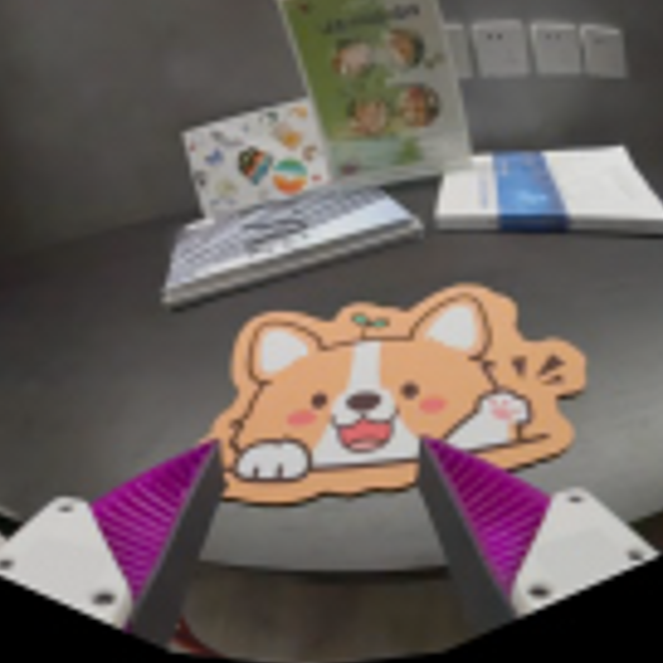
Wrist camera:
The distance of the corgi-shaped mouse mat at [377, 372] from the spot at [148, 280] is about 35.6 cm.
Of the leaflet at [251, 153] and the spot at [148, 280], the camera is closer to the spot at [148, 280].
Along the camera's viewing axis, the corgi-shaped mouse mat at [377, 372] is 31.0 cm out.
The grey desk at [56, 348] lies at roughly 42.9 cm from the camera.
